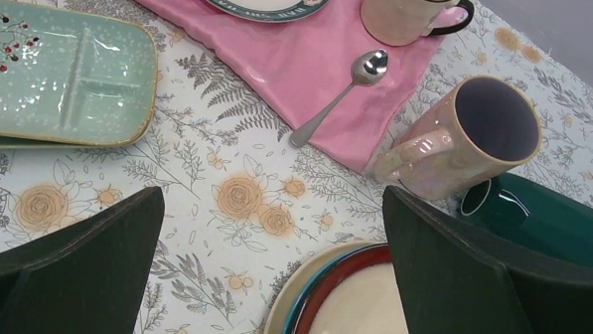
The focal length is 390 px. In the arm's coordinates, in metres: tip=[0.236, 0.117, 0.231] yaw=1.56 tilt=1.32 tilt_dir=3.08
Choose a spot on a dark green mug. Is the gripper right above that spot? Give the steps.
Dark green mug: pixel (520, 211)
Where the gripper would land: (221, 272)
Gap right in the image ~ 0.263 m
Gap up in the image ~ 0.054 m
Image right, in the arm's axes = (cos(yaw), sin(yaw)) = (cos(1.56), sin(1.56)) = (0.011, 1.000)
Image up, in the arm's axes = (-sin(yaw), cos(yaw)) = (-1.000, 0.011)
Move = gap right * image right + gap up * image up = 0.263 * (0.011, 1.000) + 0.054 * (-1.000, 0.011) = (-0.051, 0.264) m
Goal = tip + move = (0.236, 0.117) + (-0.051, 0.264) = (0.185, 0.381) m
Distance to move = sqrt((-0.051)**2 + 0.264**2) = 0.269 m
Lined up (within 0.02 m)? 0.269 >= 0.02, so no
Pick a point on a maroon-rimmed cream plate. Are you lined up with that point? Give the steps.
Maroon-rimmed cream plate: pixel (351, 329)
Where the gripper would land: (221, 272)
Gap right in the image ~ 0.101 m
Gap up in the image ~ -0.045 m
Image right, in the arm's axes = (cos(yaw), sin(yaw)) = (cos(1.56), sin(1.56)) = (0.011, 1.000)
Image up, in the arm's axes = (-sin(yaw), cos(yaw)) = (-1.000, 0.011)
Move = gap right * image right + gap up * image up = 0.101 * (0.011, 1.000) + (-0.045) * (-1.000, 0.011) = (0.046, 0.101) m
Goal = tip + move = (0.236, 0.117) + (0.046, 0.101) = (0.282, 0.218) m
Distance to move = sqrt(0.046**2 + 0.101**2) = 0.111 m
Lined up (within 0.02 m)? 0.111 >= 0.02, so no
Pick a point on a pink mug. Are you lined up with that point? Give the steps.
Pink mug: pixel (481, 131)
Where the gripper would land: (221, 272)
Gap right in the image ~ 0.211 m
Gap up in the image ~ 0.113 m
Image right, in the arm's axes = (cos(yaw), sin(yaw)) = (cos(1.56), sin(1.56)) = (0.011, 1.000)
Image up, in the arm's axes = (-sin(yaw), cos(yaw)) = (-1.000, 0.011)
Move = gap right * image right + gap up * image up = 0.211 * (0.011, 1.000) + 0.113 * (-1.000, 0.011) = (-0.111, 0.212) m
Goal = tip + move = (0.236, 0.117) + (-0.111, 0.212) = (0.125, 0.329) m
Distance to move = sqrt((-0.111)**2 + 0.212**2) = 0.239 m
Lined up (within 0.02 m)? 0.239 >= 0.02, so no
